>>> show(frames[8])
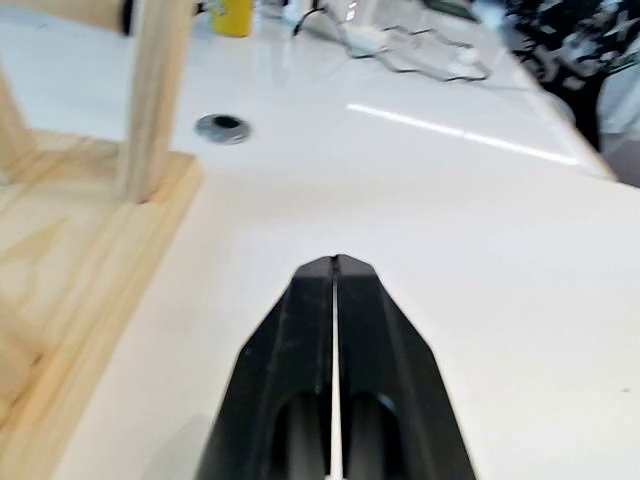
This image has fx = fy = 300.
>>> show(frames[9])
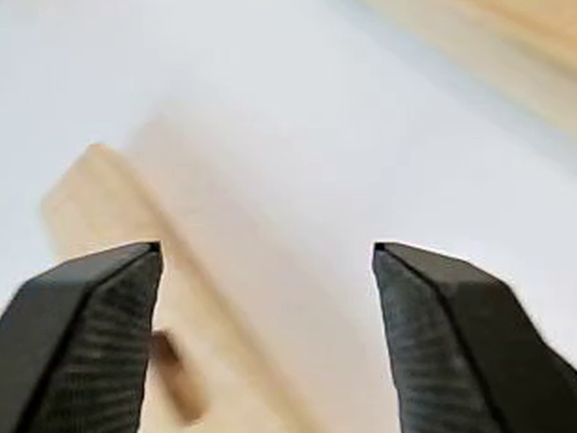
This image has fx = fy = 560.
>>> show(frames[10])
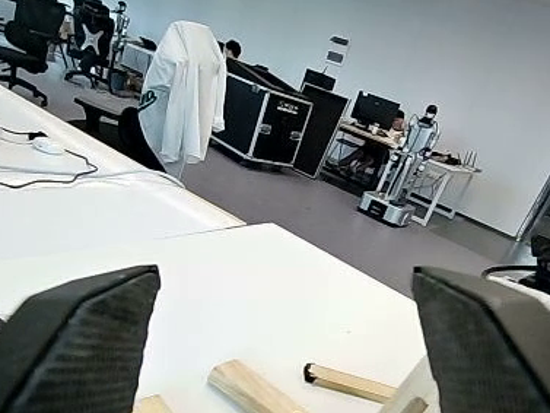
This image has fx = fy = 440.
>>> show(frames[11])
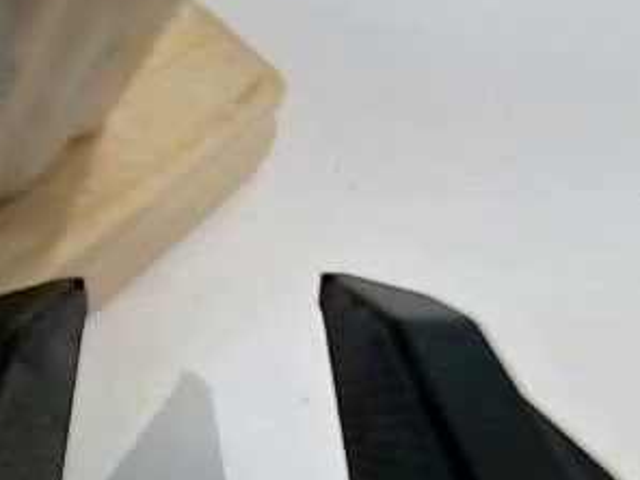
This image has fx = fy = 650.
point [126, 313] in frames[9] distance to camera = 84 millimetres
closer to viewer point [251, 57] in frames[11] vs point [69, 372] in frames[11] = point [69, 372] in frames[11]
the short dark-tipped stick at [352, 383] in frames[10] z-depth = 497 millimetres
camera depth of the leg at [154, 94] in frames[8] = 185 millimetres
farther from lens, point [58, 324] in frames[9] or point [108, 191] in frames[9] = point [108, 191] in frames[9]
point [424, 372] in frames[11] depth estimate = 69 millimetres
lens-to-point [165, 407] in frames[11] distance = 116 millimetres
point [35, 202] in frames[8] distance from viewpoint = 196 millimetres
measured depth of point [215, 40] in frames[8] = 523 millimetres
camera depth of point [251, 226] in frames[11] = 141 millimetres
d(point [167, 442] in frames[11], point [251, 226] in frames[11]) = 50 millimetres
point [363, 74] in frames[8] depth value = 562 millimetres
